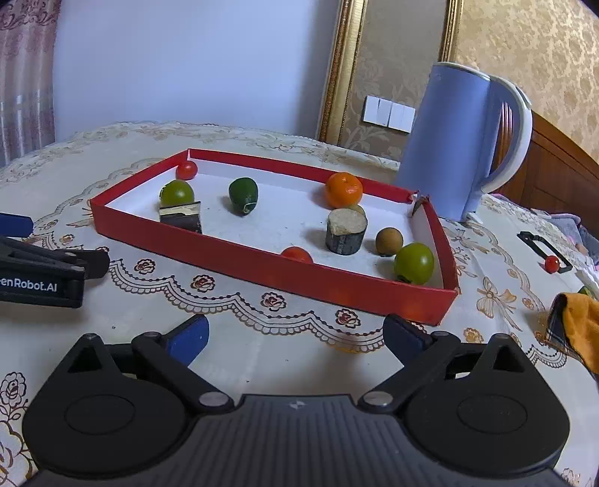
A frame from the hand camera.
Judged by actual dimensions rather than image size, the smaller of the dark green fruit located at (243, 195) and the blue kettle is the dark green fruit.
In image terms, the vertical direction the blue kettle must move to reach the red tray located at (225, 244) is down.
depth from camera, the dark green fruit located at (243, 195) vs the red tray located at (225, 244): farther
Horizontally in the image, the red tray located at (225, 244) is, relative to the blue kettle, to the left.
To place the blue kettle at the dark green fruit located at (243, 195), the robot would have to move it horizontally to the left in the image.
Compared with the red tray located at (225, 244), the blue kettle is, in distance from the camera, farther.
